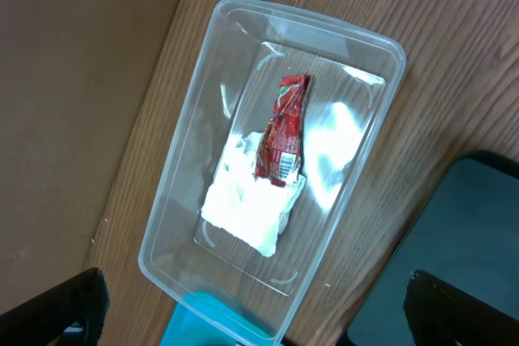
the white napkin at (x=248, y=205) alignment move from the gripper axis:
0.010 m left, then 0.135 m down.
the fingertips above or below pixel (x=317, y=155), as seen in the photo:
Below.
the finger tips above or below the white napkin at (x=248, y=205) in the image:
Below.
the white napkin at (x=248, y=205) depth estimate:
0.402 m.
